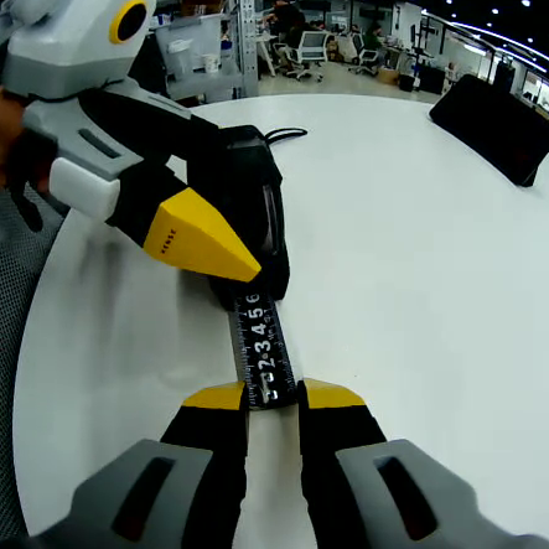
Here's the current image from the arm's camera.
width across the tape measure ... 23 millimetres
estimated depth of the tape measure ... 117 millimetres
